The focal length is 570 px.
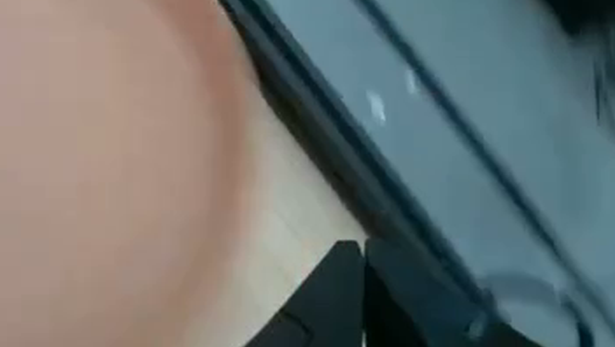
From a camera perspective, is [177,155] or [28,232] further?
[177,155]

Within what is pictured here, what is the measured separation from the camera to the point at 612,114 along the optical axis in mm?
2035

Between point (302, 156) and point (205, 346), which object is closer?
point (205, 346)

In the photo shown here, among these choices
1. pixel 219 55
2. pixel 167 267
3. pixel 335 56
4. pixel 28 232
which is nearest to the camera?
pixel 28 232

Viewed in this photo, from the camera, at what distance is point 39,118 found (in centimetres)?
19.1

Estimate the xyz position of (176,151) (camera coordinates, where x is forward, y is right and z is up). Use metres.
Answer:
(0.210, -0.049, 0.008)

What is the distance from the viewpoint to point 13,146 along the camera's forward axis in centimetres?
18.3

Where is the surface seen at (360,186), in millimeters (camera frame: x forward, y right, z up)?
(247, 23, -6)

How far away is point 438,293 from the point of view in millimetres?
81

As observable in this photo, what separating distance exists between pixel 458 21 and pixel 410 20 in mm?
208

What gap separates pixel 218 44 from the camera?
22.8 cm

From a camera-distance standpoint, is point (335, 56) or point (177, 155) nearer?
point (177, 155)

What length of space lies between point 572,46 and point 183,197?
2193 mm

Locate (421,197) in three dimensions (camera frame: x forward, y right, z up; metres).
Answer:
(1.447, 0.290, -0.060)

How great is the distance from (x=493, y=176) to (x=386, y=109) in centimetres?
38.1

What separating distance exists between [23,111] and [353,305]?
6.19 inches

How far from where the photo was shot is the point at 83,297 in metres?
0.175

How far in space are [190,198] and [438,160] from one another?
4.512 ft

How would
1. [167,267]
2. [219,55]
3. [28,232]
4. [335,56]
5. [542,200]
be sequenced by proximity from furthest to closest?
[542,200] > [335,56] > [219,55] > [167,267] > [28,232]

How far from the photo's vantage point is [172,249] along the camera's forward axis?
0.650 feet

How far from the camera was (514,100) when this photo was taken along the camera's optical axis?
1.793m

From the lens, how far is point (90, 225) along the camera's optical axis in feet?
0.604
